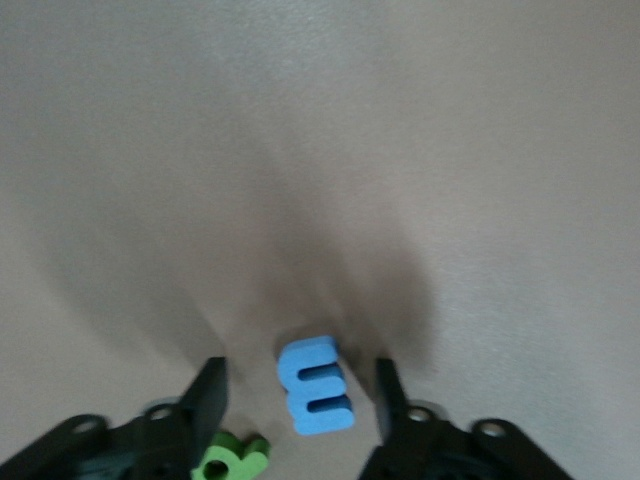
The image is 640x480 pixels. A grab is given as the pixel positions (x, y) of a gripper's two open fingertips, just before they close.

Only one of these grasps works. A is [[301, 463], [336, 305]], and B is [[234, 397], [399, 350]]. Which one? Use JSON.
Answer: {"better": "B", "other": "slips"}

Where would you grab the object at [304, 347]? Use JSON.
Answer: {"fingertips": [[260, 391], [376, 375]]}

